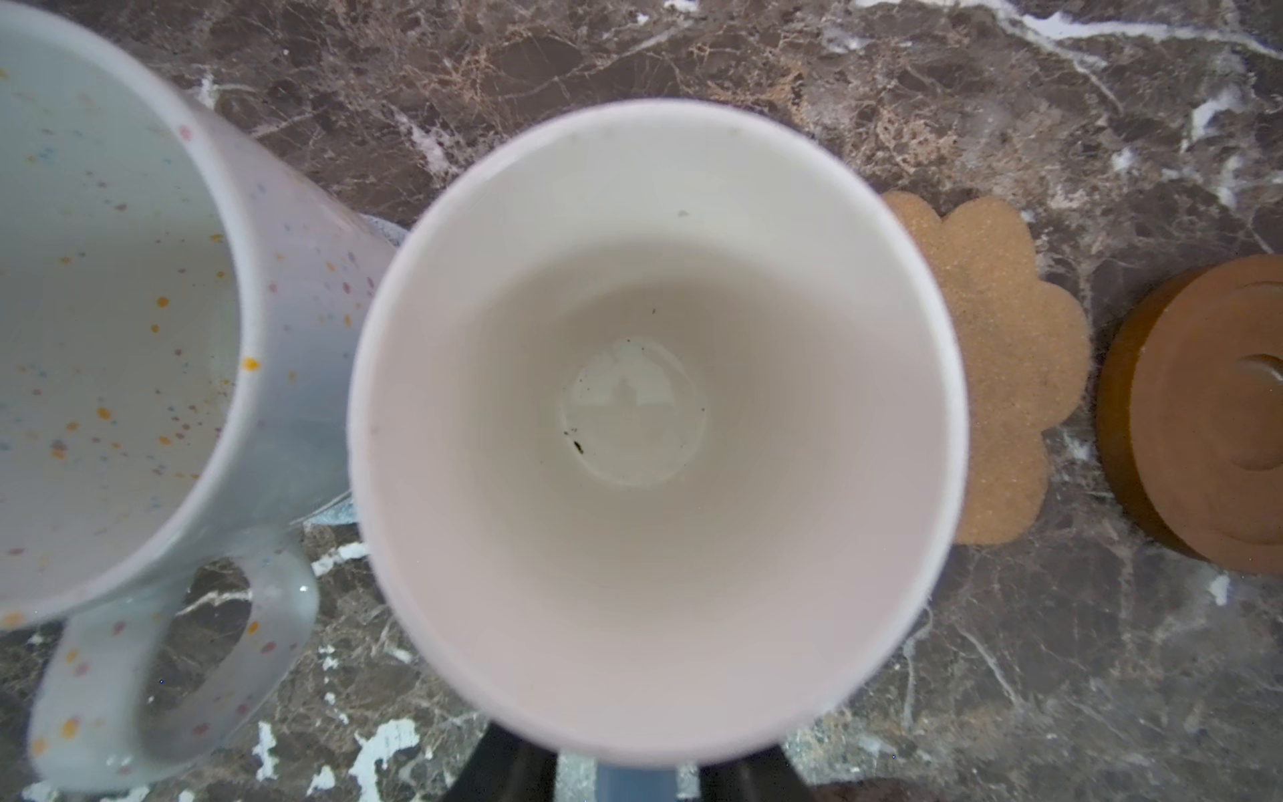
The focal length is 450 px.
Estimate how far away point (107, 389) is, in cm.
12.7
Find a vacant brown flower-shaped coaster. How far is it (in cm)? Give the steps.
Position in the image: (1018, 319)
Opposite edges: (972, 201), (1038, 512)
Apparent size = sqrt((1038 - 972)^2 + (512 - 201)^2) = 318 px
Actual size ≈ 11.1 cm
Distance from the camera = focal length * actual size / apparent size = 450 * 11.1 / 318 = 15.7 cm
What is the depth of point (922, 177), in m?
0.172
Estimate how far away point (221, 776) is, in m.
0.168
